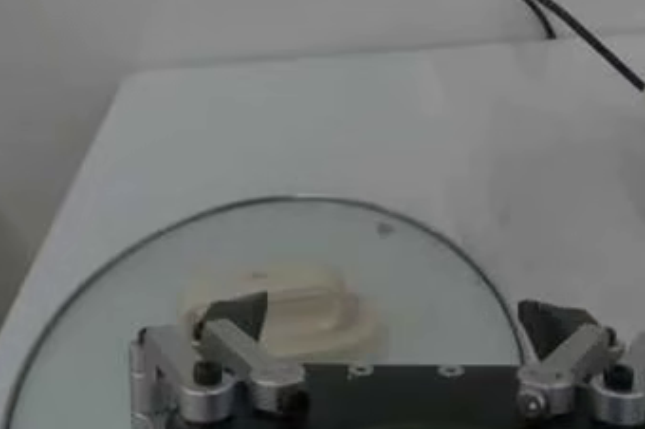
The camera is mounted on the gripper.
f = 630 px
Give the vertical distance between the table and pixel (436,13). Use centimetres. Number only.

3.6

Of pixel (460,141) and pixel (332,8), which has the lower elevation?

pixel (460,141)

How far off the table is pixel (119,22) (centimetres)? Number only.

5.1

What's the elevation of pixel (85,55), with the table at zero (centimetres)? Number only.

1.9

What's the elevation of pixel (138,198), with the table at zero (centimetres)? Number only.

0.0

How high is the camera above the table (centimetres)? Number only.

30.2

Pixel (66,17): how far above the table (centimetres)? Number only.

6.1

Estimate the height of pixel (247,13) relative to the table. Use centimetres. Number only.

5.1

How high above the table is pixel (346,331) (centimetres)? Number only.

3.4

